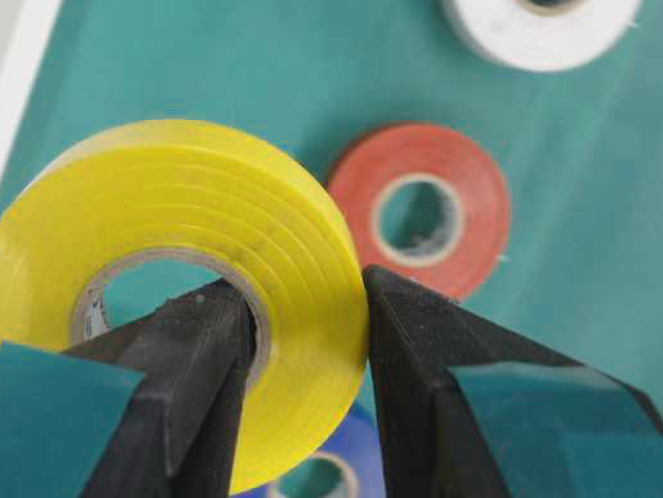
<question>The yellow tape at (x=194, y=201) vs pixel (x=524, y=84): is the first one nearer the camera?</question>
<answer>Yes.</answer>
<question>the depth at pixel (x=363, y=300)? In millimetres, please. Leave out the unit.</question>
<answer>145</answer>
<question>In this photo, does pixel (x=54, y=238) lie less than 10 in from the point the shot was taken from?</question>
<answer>Yes.</answer>
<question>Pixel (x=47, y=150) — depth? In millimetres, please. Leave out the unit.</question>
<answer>305</answer>
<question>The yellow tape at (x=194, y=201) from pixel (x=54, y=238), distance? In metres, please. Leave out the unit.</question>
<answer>0.025</answer>
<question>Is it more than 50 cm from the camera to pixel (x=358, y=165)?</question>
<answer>No.</answer>
